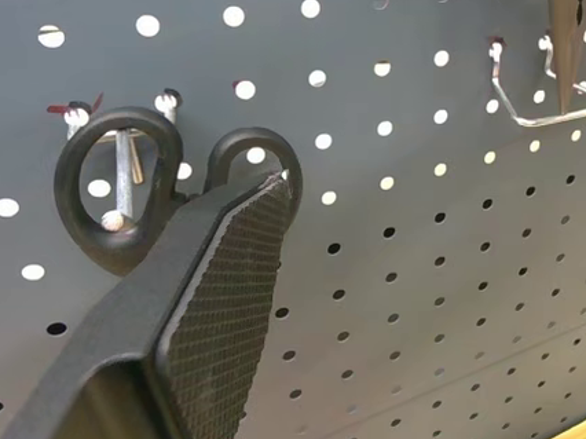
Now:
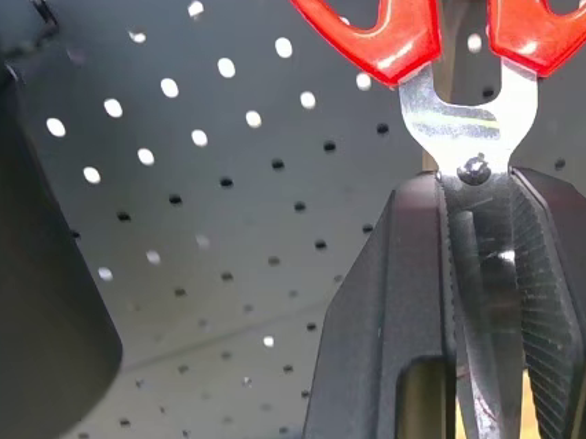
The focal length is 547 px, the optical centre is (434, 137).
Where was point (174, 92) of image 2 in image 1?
out of view
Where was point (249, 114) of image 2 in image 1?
out of view
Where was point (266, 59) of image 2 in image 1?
out of view
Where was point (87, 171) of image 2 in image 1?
out of view
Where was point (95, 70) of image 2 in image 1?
out of view
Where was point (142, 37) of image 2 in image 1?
out of view
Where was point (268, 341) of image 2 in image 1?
out of view
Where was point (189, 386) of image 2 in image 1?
out of view
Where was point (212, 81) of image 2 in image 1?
out of view
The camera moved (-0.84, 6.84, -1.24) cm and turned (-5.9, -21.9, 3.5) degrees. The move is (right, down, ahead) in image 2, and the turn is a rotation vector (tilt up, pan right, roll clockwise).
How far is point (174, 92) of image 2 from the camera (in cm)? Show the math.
In image 1: out of view, so can't triangulate
Depth ≈ 21.1 cm
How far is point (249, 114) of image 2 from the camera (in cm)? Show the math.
In image 1: out of view, so can't triangulate
Depth ≈ 22.0 cm
